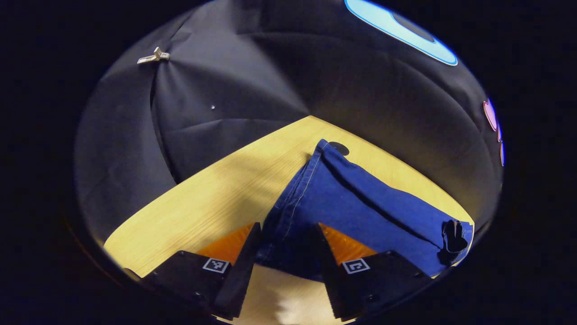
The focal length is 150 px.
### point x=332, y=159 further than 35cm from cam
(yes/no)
no

